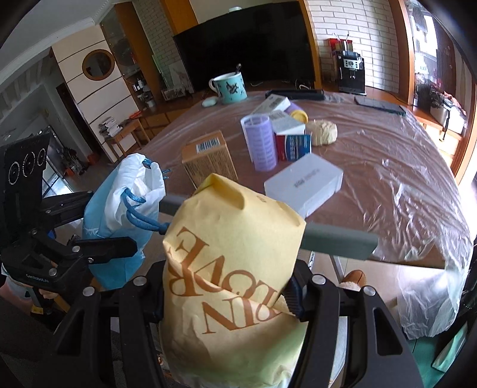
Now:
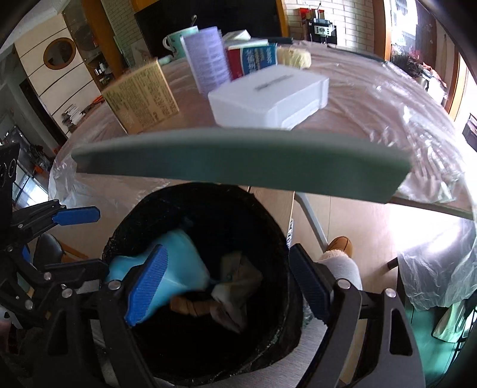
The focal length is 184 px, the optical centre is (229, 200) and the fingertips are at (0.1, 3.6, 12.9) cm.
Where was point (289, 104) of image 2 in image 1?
[313, 199]
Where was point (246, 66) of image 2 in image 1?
[288, 149]
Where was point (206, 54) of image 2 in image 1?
[261, 141]
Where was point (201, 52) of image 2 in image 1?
[258, 140]
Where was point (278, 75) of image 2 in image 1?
[310, 169]
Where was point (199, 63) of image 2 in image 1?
[255, 146]
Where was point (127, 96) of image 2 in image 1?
[202, 167]
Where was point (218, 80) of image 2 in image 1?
[268, 160]
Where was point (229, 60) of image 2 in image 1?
[276, 142]
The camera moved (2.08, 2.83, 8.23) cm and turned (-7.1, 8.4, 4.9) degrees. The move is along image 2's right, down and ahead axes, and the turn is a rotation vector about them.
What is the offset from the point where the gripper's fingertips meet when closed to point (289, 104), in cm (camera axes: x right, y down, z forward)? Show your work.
Same point in image 1: (313, 199)
Lens distortion: too large to triangulate
Depth by eye: about 9.3 cm
Right of the camera: about 3.5 cm
Down from the camera: about -5.7 cm
From the fingertips = (right, down, depth) - fingertips = (3.5, -5.7, 9.3) - (0.1, 3.6, 12.9) = (3.4, -9.3, -3.6) cm
Is that point where the fingertips would close? no
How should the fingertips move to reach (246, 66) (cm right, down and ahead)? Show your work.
Same point in image 1: (288, 149)
Lens distortion: too large to triangulate
Depth by eye: about 14.3 cm
Right of the camera: about 1.7 cm
Down from the camera: about -13.0 cm
From the fingertips = (right, down, depth) - fingertips = (1.7, -13.0, 14.3) - (0.1, 3.6, 12.9) = (1.6, -16.6, 1.4) cm
Is that point where the fingertips would close? no
